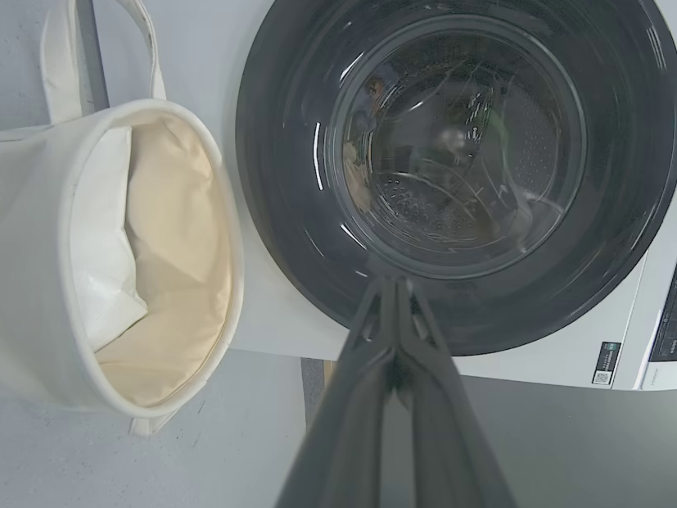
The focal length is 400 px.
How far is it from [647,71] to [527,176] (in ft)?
0.543

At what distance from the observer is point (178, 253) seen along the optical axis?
57.6 cm

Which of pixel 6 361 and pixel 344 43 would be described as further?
pixel 344 43

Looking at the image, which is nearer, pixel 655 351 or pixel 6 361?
pixel 6 361

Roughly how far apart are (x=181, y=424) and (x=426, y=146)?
0.761 m

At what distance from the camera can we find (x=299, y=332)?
598 millimetres

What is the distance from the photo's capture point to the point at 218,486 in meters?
1.034

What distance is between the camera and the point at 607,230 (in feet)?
1.403

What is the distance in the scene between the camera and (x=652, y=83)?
37.2cm

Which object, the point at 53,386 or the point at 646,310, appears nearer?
the point at 53,386

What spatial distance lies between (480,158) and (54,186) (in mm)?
435

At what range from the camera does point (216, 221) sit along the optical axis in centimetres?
56.9

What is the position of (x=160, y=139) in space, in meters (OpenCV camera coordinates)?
(-0.199, -0.129, 0.495)

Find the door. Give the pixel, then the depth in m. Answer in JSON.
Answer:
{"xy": [277, 204], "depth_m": 0.525}

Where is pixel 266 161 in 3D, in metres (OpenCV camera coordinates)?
(-0.085, -0.110, 0.508)

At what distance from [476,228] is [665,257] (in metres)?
0.246

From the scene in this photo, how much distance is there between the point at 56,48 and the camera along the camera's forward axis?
348 mm

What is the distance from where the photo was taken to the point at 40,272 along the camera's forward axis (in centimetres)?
31.7
